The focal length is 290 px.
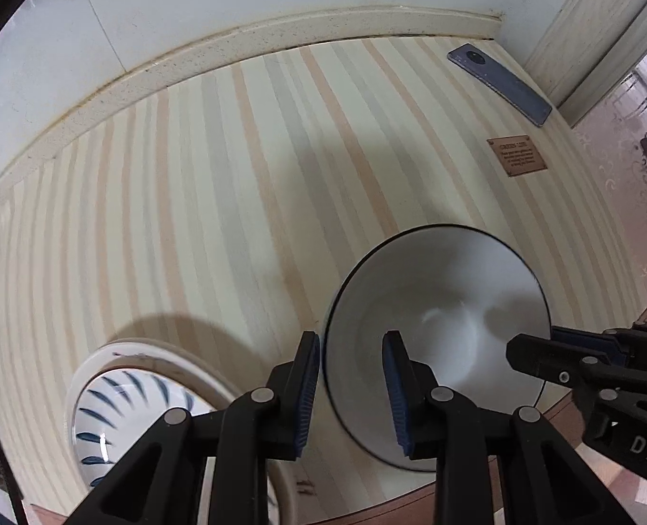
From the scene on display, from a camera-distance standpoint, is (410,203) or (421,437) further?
(410,203)

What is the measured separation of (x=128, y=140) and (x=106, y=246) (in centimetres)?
11.9

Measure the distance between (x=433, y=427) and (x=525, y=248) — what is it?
22.9 cm

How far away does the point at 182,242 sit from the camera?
0.22m

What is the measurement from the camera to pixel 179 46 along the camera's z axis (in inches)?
8.92

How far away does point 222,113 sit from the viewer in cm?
24.8

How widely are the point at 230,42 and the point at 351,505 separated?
464mm

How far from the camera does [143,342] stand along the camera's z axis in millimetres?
168

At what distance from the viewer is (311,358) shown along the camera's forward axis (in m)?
0.10

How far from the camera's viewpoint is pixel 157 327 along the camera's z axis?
0.20m

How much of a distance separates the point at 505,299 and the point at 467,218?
0.11 meters

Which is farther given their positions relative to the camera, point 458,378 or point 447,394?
point 458,378

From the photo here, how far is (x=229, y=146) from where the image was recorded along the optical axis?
239mm

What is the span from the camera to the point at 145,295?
20.7cm

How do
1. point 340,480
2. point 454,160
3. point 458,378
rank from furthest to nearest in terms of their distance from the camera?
point 454,160 → point 340,480 → point 458,378

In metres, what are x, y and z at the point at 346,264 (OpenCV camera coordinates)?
(0.017, 0.001, 0.217)

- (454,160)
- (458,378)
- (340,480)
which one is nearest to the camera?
(458,378)

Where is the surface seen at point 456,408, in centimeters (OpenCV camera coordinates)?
(3.6, 4.1, 6.6)

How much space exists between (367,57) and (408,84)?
2.38 inches

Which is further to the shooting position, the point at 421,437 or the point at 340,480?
the point at 340,480

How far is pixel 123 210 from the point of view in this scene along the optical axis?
0.22m

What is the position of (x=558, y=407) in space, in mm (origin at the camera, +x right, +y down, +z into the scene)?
(222, 142, 184)

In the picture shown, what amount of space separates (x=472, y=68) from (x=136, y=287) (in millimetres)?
433
